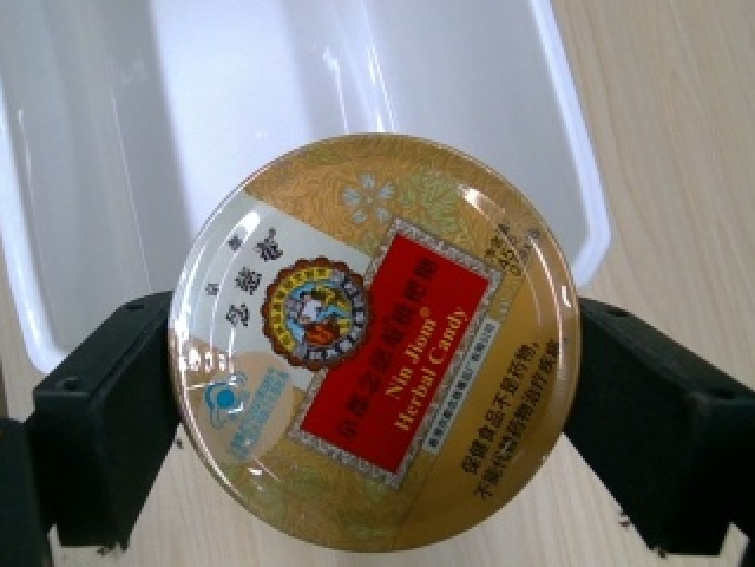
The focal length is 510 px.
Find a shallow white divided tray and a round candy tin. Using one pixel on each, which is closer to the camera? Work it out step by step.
Shallow white divided tray: pixel (145, 98), depth ≈ 28.4 cm
Round candy tin: pixel (376, 313), depth ≈ 8.2 cm
Comparison: 8.2 < 28.4
Closer: round candy tin
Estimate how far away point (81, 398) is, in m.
0.064
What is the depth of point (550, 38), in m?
0.323
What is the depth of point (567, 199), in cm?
31.2
